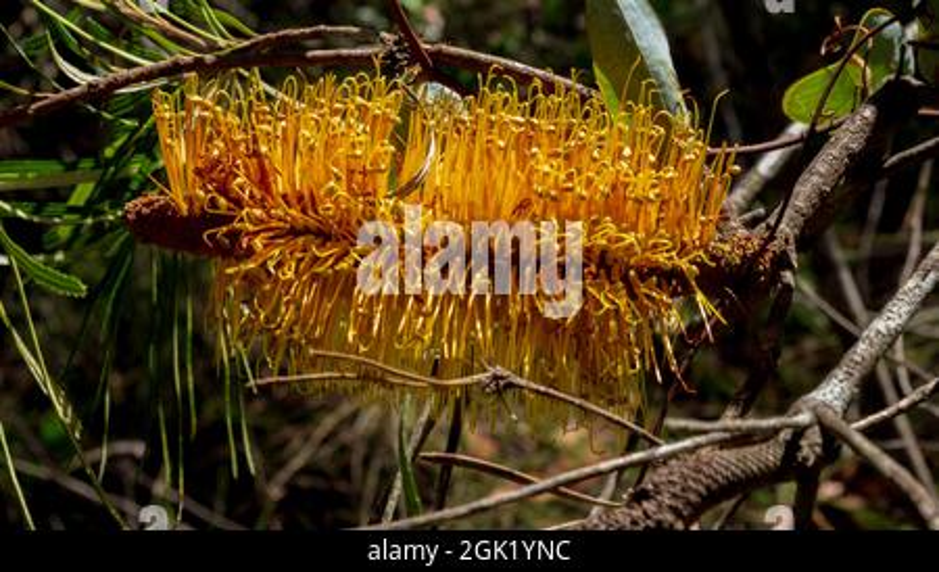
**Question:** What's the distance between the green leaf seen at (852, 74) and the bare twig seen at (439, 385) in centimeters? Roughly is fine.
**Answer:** 18 centimetres

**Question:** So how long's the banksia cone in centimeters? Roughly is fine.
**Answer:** 15 centimetres

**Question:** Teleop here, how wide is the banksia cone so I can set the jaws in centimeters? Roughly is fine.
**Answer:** 9 centimetres

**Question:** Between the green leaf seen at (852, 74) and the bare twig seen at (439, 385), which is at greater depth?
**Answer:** the green leaf

